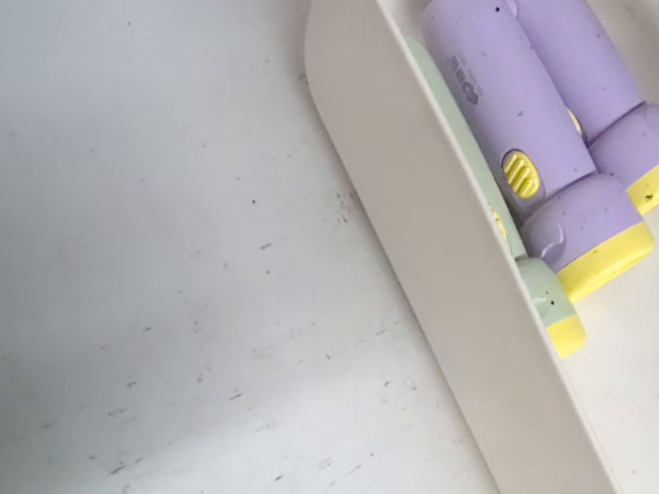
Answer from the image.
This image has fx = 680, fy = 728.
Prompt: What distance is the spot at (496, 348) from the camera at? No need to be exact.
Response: 7 in

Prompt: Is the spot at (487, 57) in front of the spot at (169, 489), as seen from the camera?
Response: no

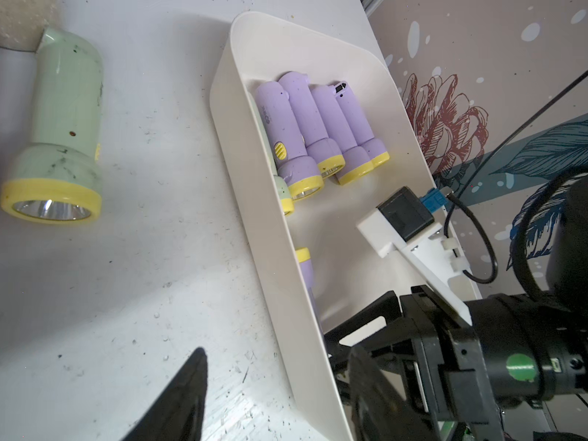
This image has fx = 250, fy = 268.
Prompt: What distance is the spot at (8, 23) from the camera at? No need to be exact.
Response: 6 in

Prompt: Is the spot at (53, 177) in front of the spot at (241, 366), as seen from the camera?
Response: yes

